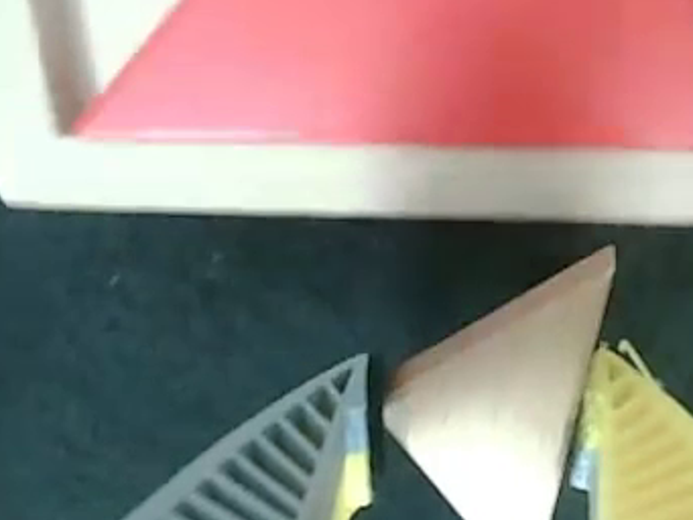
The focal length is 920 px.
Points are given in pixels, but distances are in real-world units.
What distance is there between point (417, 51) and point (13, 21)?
54 mm

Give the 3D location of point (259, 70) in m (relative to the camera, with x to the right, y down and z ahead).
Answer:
(-0.012, -0.025, 0.125)

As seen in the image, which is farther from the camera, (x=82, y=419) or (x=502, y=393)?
(x=82, y=419)

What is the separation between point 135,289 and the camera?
0.491 feet

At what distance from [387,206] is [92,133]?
0.042 meters

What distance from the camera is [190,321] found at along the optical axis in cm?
15.0

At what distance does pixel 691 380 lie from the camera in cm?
13.7

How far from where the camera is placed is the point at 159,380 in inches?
6.17

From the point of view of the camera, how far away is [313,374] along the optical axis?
15.0 centimetres

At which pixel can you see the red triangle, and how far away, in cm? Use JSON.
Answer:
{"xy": [444, 13], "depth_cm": 11.6}

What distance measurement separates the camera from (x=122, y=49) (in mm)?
129

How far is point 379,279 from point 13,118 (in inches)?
2.21

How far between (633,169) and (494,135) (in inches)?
0.75

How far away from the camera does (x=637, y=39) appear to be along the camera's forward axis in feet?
0.370

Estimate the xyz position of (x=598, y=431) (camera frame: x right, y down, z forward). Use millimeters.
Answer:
(31, 21, 113)

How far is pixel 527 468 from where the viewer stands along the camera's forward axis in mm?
125

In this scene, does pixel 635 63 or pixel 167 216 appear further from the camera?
pixel 167 216

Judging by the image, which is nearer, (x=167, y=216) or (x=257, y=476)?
(x=257, y=476)

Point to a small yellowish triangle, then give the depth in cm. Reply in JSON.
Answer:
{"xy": [502, 419], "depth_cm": 12.3}
